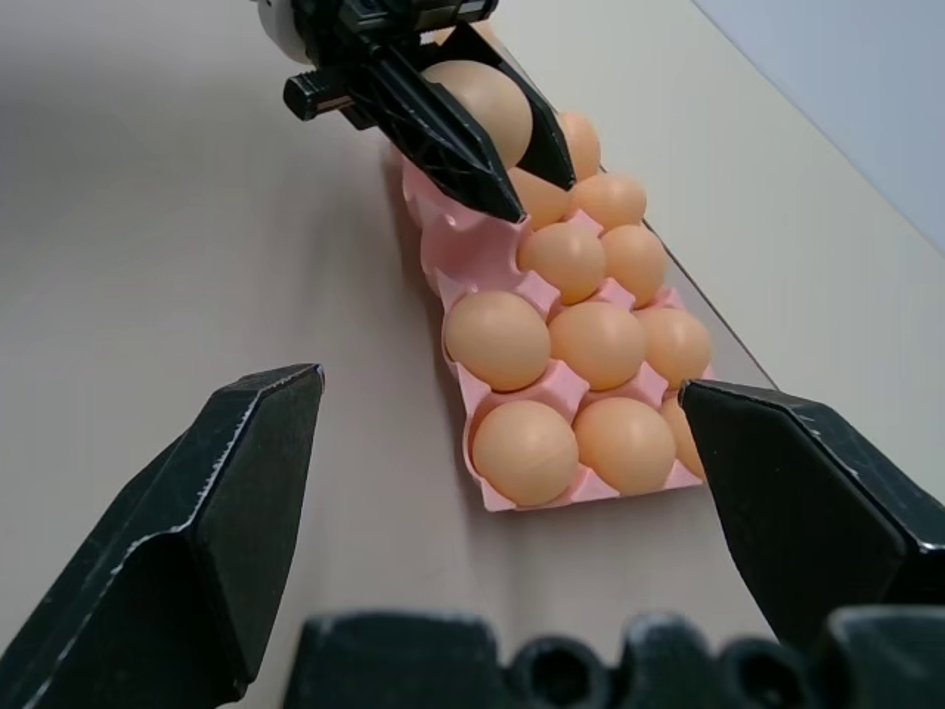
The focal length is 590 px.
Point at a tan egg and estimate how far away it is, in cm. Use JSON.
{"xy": [625, 439], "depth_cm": 22.7}
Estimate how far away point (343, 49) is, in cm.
20.2
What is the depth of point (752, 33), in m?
0.67
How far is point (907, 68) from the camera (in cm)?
57.3
